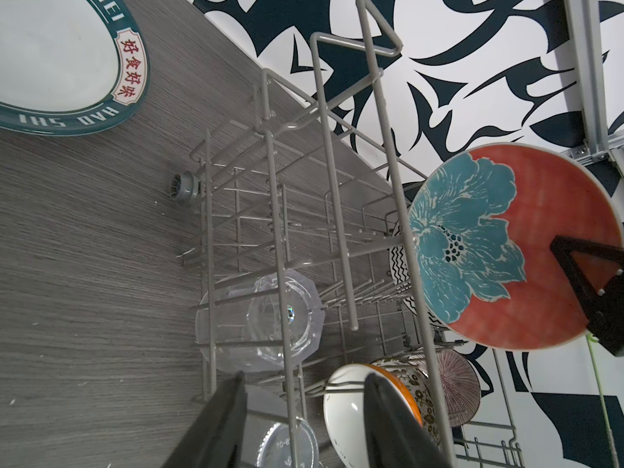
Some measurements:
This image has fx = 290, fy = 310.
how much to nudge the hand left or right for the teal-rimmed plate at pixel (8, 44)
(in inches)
left 9.5 in
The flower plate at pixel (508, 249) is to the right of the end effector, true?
yes
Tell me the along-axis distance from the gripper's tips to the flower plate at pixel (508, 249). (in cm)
23.0 cm
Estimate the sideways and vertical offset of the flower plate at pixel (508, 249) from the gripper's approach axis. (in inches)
right 9.4 in and down 3.3 in
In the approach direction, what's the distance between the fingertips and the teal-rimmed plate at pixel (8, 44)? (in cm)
21.7 cm
